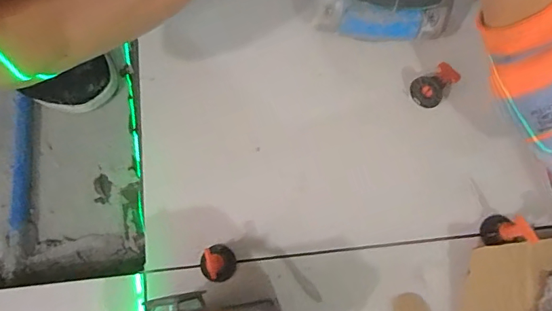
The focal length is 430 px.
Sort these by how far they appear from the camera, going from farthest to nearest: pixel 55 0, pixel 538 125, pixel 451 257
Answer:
pixel 451 257
pixel 538 125
pixel 55 0

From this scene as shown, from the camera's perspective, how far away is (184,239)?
0.407 metres

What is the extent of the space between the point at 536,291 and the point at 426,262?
9.3 cm

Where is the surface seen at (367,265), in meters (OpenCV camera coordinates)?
(0.086, 0.104, 0.403)

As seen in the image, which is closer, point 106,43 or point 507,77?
point 106,43

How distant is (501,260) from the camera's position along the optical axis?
38.5cm

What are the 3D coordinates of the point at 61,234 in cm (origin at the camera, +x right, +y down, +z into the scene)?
(-22.2, 8.2, 44.4)

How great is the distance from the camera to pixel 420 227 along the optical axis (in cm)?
41.3

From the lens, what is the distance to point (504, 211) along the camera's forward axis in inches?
16.05

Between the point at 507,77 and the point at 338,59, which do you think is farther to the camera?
the point at 338,59

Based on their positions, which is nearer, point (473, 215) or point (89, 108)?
point (473, 215)

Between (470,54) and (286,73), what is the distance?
19.2cm

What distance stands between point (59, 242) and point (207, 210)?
164mm

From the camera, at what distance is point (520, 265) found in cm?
38.0

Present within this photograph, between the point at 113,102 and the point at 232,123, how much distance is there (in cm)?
14.7

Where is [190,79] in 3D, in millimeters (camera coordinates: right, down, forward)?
(-88, -78, 442)

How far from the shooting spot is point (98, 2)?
26.3 centimetres

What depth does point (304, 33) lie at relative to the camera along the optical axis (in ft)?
1.503

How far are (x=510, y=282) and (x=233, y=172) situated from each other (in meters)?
0.270

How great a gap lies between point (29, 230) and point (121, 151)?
0.121m

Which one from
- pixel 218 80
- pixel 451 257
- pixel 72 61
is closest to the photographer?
pixel 72 61

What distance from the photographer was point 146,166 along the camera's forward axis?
0.425 metres

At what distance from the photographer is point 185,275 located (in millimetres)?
397
